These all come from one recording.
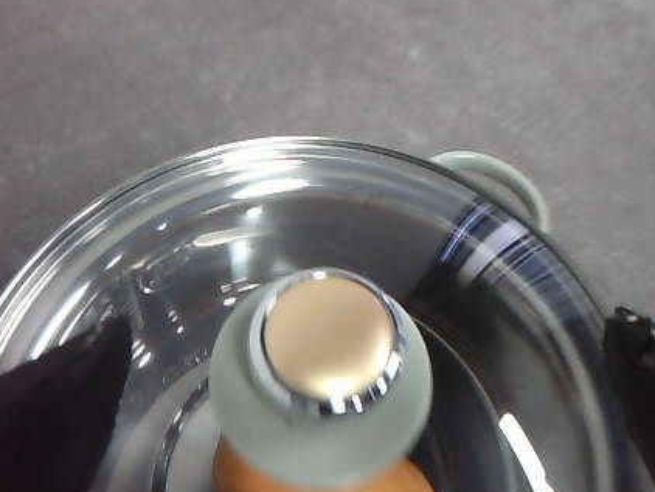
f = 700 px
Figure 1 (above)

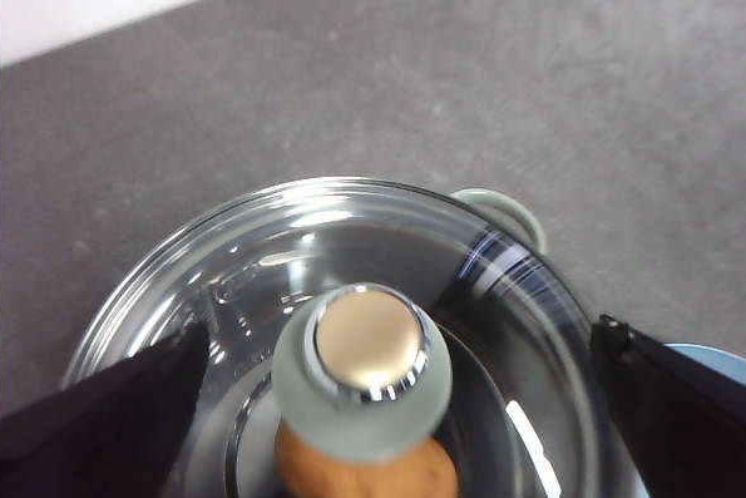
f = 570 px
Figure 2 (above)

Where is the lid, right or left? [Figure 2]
right
